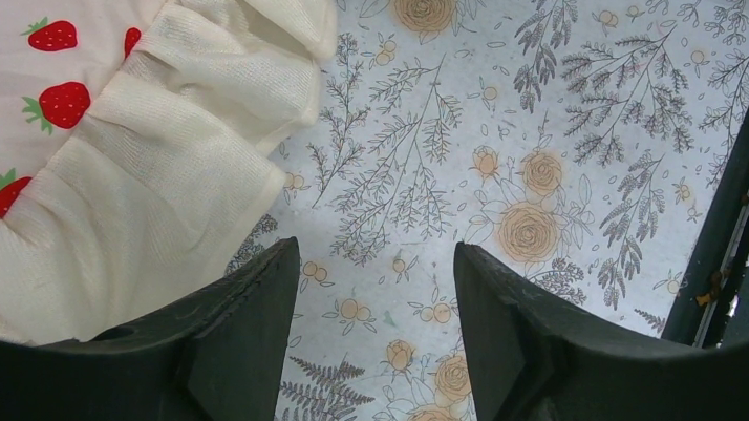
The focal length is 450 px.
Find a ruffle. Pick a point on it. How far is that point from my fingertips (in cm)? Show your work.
Where the fingertips would meet: at (376, 255), depth: about 14.9 cm
Ruffle: at (123, 230), depth: about 15.4 cm
Forward = object depth - fingertip depth = 15.4 - 14.9 = 0.5 cm
Right of the fingertips: about -8.7 cm
Down from the fingertips: about -0.8 cm
Distance = sqrt(forward^2 + right^2 + down^2) = sqrt(0.5^2 + (-8.7)^2 + (-0.8)^2) = 8.8 cm
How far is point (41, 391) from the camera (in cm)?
4.3
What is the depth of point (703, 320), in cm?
30.2
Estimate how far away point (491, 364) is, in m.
0.102
